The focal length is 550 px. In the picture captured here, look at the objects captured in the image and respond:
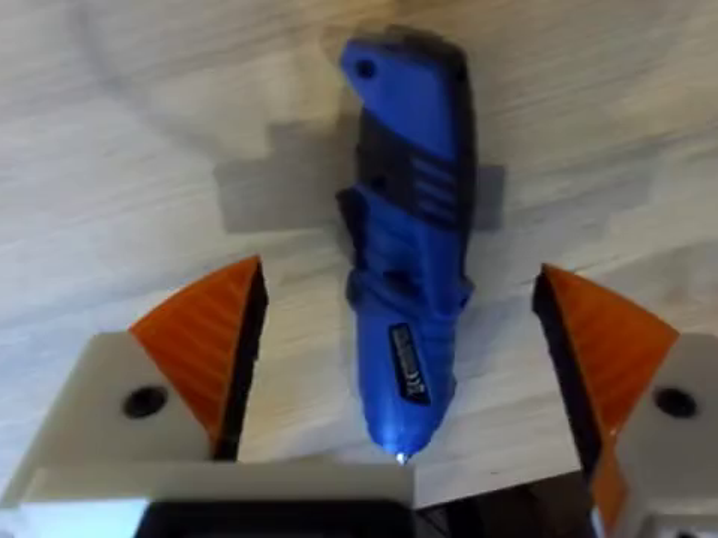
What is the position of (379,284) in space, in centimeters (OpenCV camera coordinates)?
(0.9, 0.6, 22.4)

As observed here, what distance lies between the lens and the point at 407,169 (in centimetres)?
19.8

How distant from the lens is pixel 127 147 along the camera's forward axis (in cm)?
22.7

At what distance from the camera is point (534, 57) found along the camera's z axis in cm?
21.2

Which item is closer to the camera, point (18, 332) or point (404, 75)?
point (404, 75)

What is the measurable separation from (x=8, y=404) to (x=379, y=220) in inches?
9.07

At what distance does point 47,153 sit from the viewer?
0.227 meters

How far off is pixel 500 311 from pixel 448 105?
0.442ft

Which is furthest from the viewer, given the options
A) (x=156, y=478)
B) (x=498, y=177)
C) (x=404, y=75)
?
(x=498, y=177)

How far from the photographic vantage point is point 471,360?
0.998 feet

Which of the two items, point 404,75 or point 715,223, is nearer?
point 404,75

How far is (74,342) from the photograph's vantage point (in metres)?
0.283

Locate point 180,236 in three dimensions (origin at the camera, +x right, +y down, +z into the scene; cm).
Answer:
(-7.9, -1.4, 25.1)

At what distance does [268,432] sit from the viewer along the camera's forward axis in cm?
32.9

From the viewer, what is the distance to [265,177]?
0.776 feet

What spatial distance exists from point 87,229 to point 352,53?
143 millimetres

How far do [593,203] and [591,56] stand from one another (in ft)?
0.227

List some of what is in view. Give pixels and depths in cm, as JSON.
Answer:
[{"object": "thick bright-blue cylindrical screwdriver", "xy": [407, 269], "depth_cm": 21.9}]
